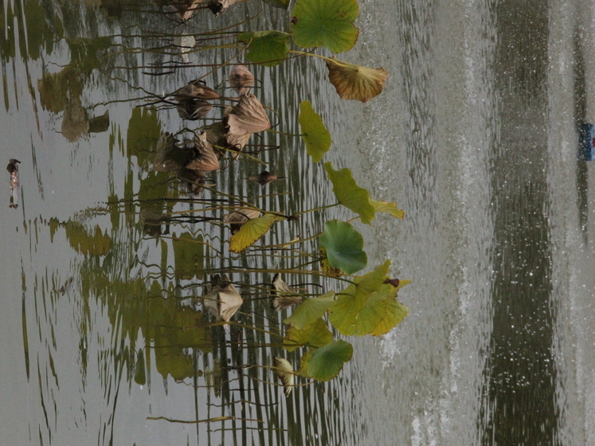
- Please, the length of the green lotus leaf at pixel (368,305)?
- 1.3 ft
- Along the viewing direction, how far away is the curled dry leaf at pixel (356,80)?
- 13.2 ft
